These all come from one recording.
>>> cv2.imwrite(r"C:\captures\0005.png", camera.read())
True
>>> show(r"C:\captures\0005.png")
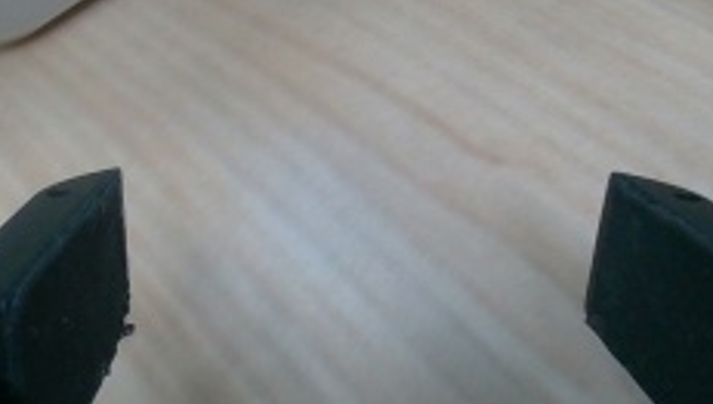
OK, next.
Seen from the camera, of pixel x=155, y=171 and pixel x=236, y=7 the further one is pixel x=236, y=7.
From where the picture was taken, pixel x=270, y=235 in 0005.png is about 13.5 centimeters away.
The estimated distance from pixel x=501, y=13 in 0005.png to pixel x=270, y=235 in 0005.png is 8.6 centimeters.
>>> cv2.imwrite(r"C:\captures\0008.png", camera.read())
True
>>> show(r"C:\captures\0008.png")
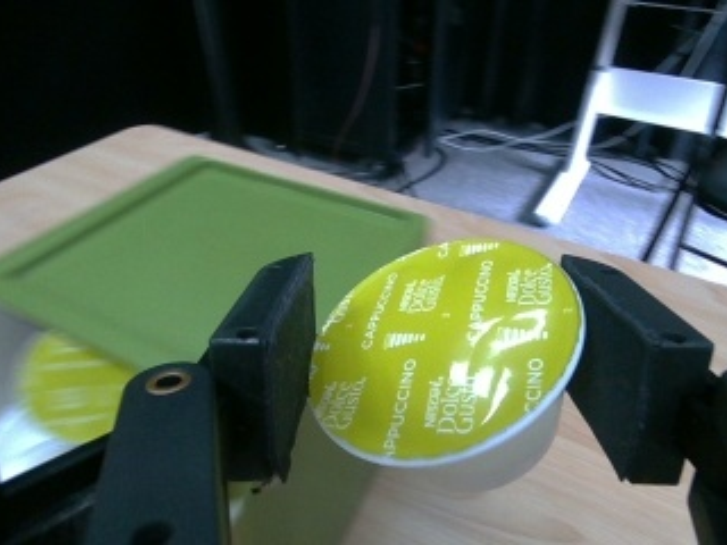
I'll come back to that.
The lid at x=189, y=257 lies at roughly 19.9 centimeters from the camera.
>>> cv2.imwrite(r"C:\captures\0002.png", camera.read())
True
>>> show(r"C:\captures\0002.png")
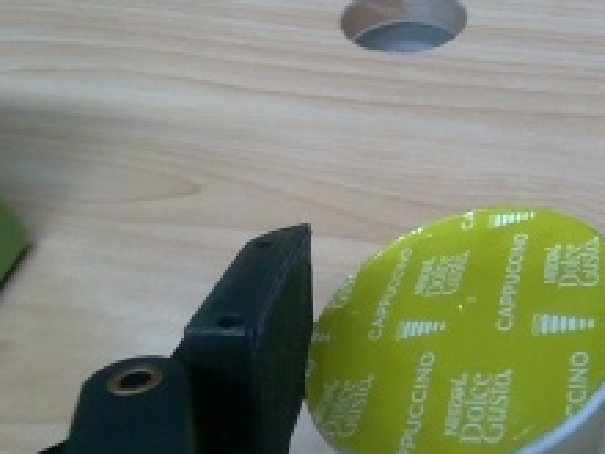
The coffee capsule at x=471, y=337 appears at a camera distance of 7.4 centimeters.
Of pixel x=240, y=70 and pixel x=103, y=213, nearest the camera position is pixel x=103, y=213.
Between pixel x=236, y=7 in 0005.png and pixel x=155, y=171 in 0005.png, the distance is 5.4 centimeters.
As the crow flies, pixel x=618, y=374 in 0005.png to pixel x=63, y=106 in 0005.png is 12.8 centimeters.
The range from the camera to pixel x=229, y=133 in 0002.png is 20.6 centimeters.
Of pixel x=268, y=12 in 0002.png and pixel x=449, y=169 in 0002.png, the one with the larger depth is pixel x=268, y=12 in 0002.png.
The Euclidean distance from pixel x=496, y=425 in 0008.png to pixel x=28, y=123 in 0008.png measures 135.6 centimeters.
